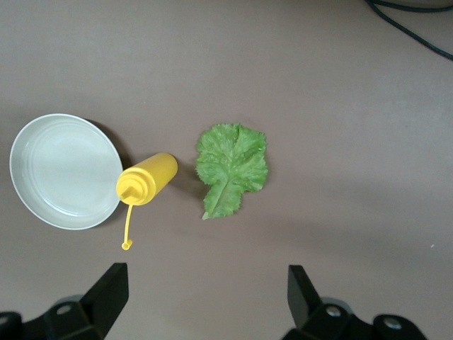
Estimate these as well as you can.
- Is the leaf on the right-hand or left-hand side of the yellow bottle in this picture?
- Right.
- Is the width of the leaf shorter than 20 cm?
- Yes.
